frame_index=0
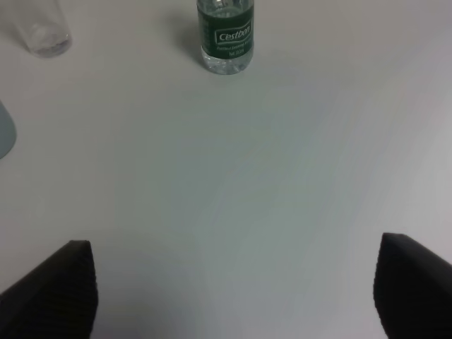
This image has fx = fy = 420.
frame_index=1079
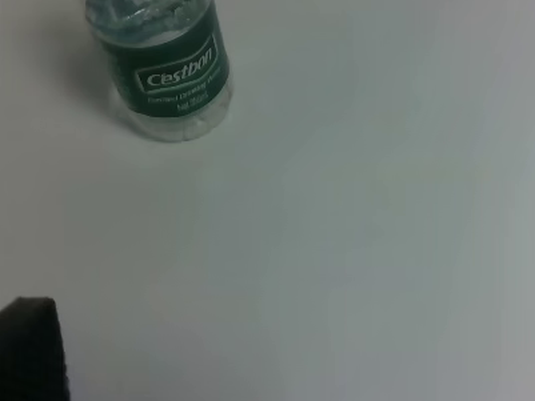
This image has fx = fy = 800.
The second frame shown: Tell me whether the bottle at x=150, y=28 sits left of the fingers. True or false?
True
